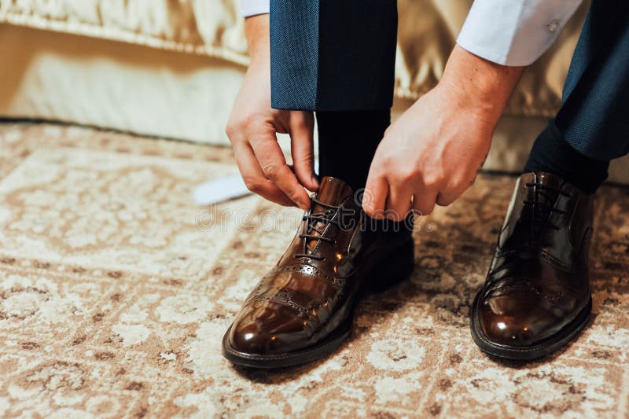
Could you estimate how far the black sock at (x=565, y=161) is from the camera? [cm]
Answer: approximately 100.6 cm
